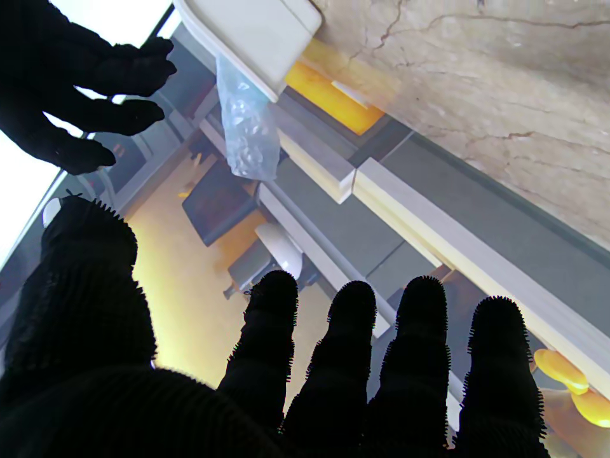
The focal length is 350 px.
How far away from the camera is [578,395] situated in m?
0.358

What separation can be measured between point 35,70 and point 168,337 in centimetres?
55.8

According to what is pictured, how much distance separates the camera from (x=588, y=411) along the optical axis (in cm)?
34.9

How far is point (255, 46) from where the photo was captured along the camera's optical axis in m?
0.477

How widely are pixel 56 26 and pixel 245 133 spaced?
275mm

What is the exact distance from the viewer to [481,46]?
0.284 metres

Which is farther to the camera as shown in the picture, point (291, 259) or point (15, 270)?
point (15, 270)

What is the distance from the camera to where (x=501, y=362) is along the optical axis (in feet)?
0.325

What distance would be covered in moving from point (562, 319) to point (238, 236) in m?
0.541

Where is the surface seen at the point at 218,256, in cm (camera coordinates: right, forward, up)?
(-17.2, 70.2, -5.5)

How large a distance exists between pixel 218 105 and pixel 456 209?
683mm

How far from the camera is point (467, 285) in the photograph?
460 mm

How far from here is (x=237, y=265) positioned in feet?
2.197

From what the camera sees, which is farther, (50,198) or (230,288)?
(50,198)

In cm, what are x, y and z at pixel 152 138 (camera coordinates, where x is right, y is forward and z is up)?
(-44.0, 102.7, 26.0)

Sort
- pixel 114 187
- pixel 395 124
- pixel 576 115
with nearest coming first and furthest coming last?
1. pixel 576 115
2. pixel 395 124
3. pixel 114 187

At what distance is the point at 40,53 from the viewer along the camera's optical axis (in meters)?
0.231

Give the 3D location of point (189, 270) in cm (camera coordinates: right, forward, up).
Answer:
(-23.9, 72.8, -8.6)

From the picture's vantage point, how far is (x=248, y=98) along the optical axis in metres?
0.488

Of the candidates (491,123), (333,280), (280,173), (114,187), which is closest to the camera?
(491,123)

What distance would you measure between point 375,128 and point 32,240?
1.154m

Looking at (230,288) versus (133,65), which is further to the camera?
(230,288)

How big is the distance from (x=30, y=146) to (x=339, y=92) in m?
0.608
